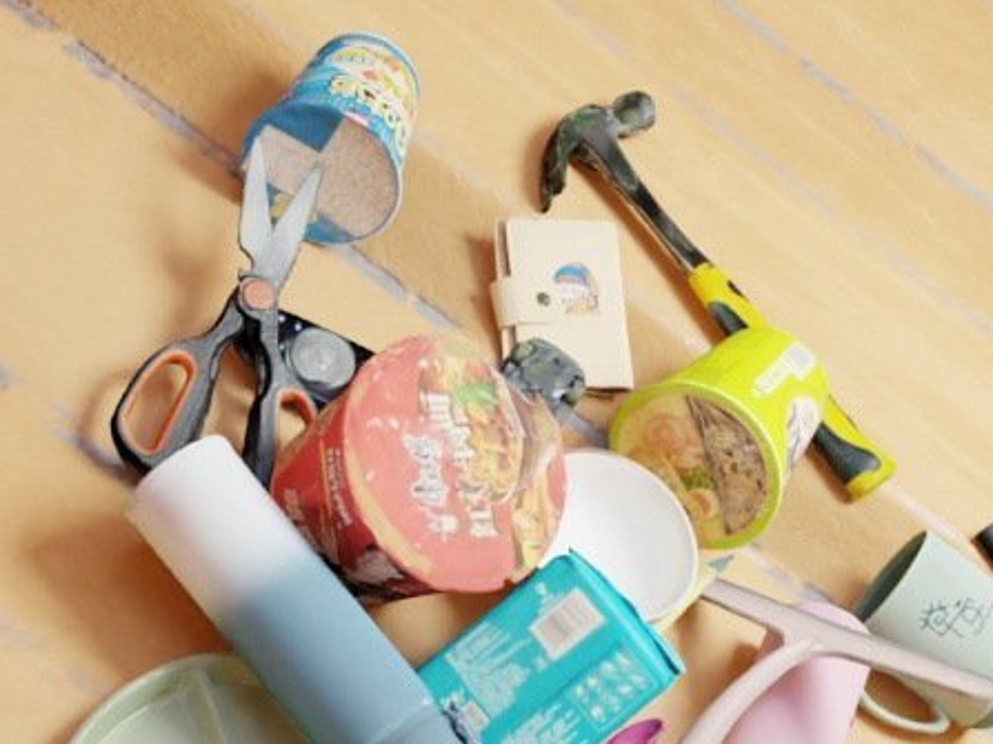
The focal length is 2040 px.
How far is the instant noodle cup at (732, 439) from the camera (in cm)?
124.3
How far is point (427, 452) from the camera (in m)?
1.03
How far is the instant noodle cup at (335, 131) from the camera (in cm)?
123.0
